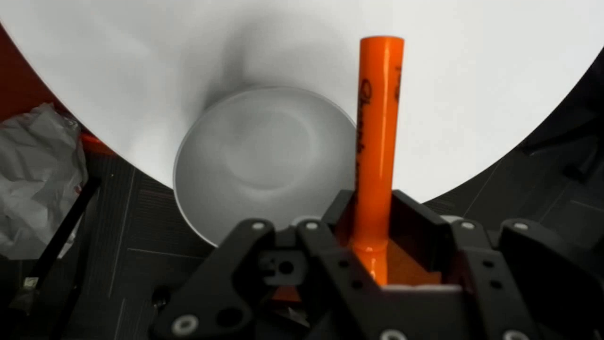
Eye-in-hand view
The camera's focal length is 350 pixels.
the marker measured width: 1.6 centimeters.
camera depth of the bowl: 36.6 centimeters.
